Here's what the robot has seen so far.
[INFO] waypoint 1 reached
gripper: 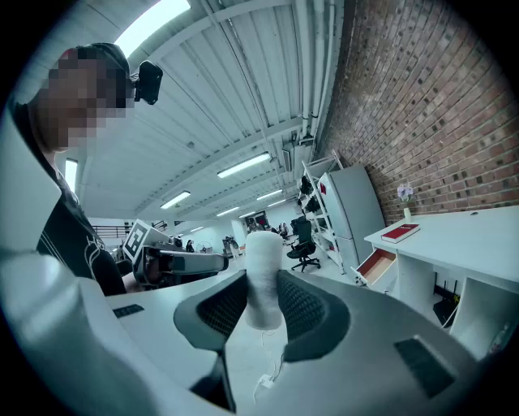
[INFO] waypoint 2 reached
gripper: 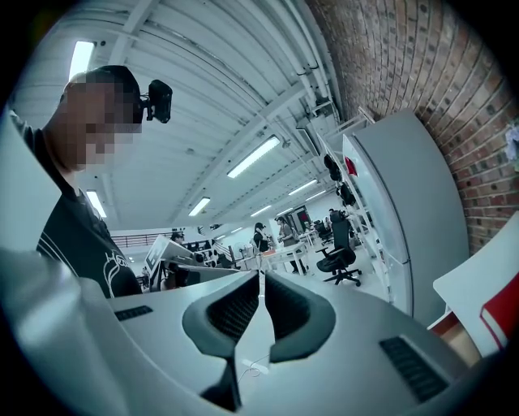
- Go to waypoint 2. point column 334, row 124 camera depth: 1.87 m.
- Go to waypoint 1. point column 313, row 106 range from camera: 1.51 m.
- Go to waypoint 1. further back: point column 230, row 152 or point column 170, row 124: Point column 230, row 152.
